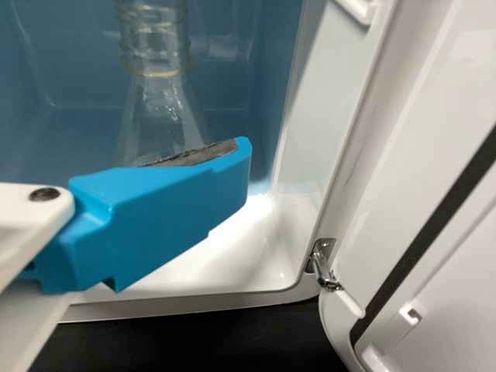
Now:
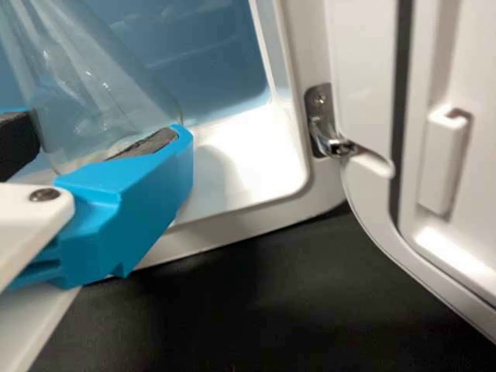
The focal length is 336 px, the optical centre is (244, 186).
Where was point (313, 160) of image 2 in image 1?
[303, 273]
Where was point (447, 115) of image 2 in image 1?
[409, 312]
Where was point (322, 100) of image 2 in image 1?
[325, 244]
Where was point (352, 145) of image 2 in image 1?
[339, 286]
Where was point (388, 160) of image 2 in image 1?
[363, 309]
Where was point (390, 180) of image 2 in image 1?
[358, 318]
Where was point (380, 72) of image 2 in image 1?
[378, 270]
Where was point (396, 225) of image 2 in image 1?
[353, 344]
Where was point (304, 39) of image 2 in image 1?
[332, 217]
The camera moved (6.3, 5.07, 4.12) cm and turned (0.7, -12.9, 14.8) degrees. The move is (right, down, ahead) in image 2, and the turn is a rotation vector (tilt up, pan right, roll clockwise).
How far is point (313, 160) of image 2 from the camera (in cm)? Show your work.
Same point in image 1: (303, 273)
Lens distortion: small
Corrected for the turn = (303, 273) rotated by (-0.7, 12.9, -14.8) degrees = (408, 255)
Disparity in x = 408 - 313 = 95 px
Pixels from centre = 408 - 244 = 164 px
Depth = (focal length · move right - pixels from centre · move ahead) / disparity = (336 · 6.3 - 164 · 4.12) / 95 = (2116.8 - 675.68) / 95 = 1441.12 / 95 = 15.2 cm
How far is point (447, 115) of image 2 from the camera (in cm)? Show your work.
Same point in image 1: (409, 312)
Lens distortion: small
Corrected for the turn = (409, 312) rotated by (-0.7, 12.9, -14.8) degrees = (551, 273)
Disparity in y = 273 - 115 = 158 px
Pixels from centre = 273 - 186 = 87 px
Depth = (focal length · move down - pixels from centre · move ahead) / disparity = (336 · 5.07 - 87 · 4.12) / 158 = (1703.52 - 358.44) / 158 = 1345.08 / 158 = 8.5 cm
